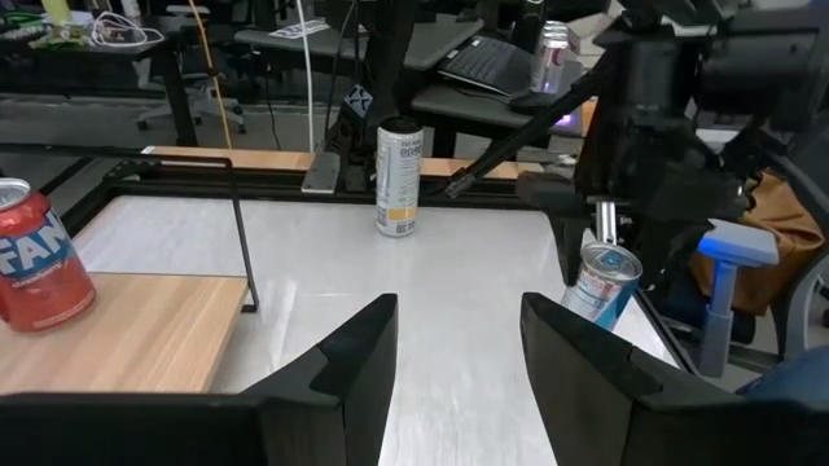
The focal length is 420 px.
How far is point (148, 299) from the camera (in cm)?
38.9
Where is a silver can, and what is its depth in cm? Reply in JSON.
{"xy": [551, 56], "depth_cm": 89.8}
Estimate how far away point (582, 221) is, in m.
0.338
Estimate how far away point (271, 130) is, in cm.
262.8
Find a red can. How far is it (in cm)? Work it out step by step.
Location: (47, 290)
Edge pixels: (47, 199), (47, 328)
Size in the image = 328 − 199 = 129 px
True size ≈ 10.8 cm
Distance from the camera = focal length × true size ÷ size in the image = 420 × 10.8 ÷ 129 = 35.2 cm
